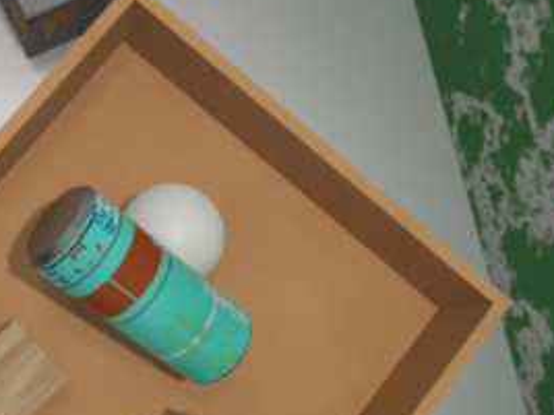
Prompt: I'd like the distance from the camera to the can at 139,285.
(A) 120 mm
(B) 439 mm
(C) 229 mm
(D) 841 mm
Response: (B) 439 mm

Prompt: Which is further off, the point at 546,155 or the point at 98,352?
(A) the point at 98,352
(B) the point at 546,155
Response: (B) the point at 546,155

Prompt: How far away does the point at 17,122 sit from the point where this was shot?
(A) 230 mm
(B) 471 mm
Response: (B) 471 mm

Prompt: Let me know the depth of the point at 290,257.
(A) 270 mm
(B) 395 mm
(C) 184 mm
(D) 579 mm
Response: (D) 579 mm

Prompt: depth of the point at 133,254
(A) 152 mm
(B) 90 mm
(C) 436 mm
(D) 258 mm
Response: (C) 436 mm

